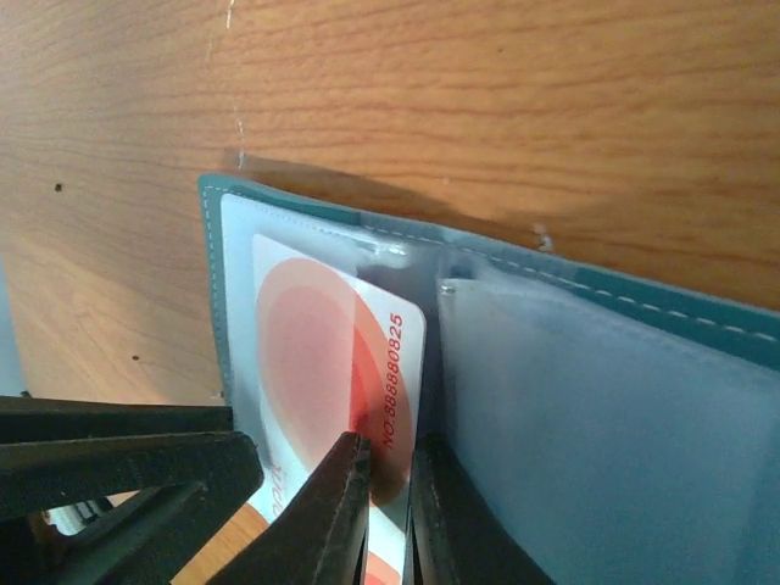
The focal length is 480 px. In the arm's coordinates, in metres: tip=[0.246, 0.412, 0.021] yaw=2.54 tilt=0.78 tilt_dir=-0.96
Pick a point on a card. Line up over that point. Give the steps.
Card: at (319, 355)
Going straight down, the gripper lands at: (396, 452)
Gap right in the picture ≈ -0.018 m
Gap up in the picture ≈ 0.018 m
Picture right, in the arm's axes = (cos(yaw), sin(yaw)) = (cos(2.54), sin(2.54)) = (-0.824, 0.566)
Picture up, in the arm's axes = (-sin(yaw), cos(yaw)) = (-0.566, -0.824)
Move = gap right × picture right + gap up × picture up = -0.018 × (-0.824, 0.566) + 0.018 × (-0.566, -0.824) = (0.005, -0.025) m
New position = tip + move = (0.246, 0.412) + (0.005, -0.025) = (0.251, 0.387) m
Length of the move = √(0.005² + (-0.025)²) = 0.025 m
Lined up already (within 0.02 m)? 0.025 ≥ 0.02, so no
